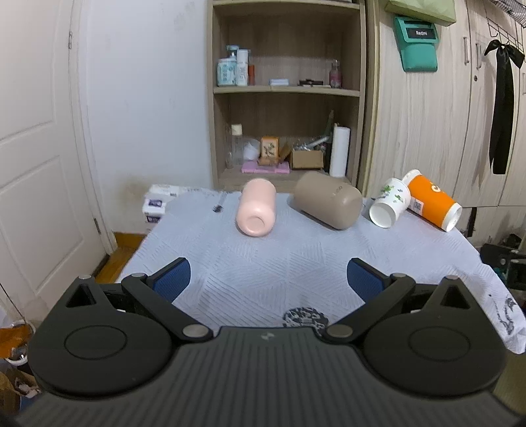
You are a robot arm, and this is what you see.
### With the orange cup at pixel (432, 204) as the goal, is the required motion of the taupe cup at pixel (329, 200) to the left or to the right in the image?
right

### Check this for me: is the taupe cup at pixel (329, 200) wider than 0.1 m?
no

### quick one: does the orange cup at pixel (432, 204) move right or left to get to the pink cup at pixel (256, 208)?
left

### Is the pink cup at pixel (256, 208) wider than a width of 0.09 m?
no

